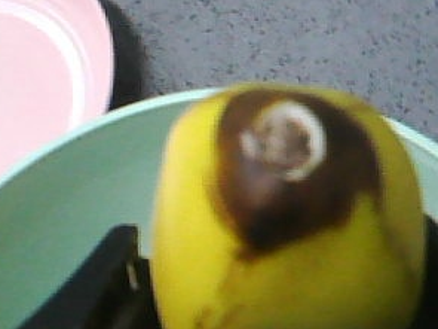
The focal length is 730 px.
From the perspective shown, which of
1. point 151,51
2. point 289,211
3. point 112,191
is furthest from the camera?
point 151,51

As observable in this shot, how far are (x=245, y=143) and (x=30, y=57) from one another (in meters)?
0.301

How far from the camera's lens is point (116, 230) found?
113 millimetres

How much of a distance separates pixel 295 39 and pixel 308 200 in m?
0.275

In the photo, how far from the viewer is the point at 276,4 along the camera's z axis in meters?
0.362

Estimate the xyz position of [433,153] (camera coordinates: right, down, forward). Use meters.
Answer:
(0.060, -0.003, 0.203)

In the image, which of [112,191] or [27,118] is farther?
[27,118]

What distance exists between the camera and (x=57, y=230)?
24.9 centimetres

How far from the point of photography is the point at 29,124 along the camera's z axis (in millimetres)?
352

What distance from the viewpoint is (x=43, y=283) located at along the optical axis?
0.839 ft

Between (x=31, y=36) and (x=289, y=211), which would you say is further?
(x=31, y=36)

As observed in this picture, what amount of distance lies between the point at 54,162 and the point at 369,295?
0.533 ft

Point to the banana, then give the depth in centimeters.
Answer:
[292, 249], 8.5 centimeters

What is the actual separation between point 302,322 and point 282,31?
0.280 metres

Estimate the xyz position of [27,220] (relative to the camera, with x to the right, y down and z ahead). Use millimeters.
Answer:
(-61, 17, 241)

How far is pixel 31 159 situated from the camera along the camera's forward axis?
0.231m

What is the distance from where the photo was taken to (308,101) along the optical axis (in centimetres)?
9.1

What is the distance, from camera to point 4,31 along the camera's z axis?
0.379 meters
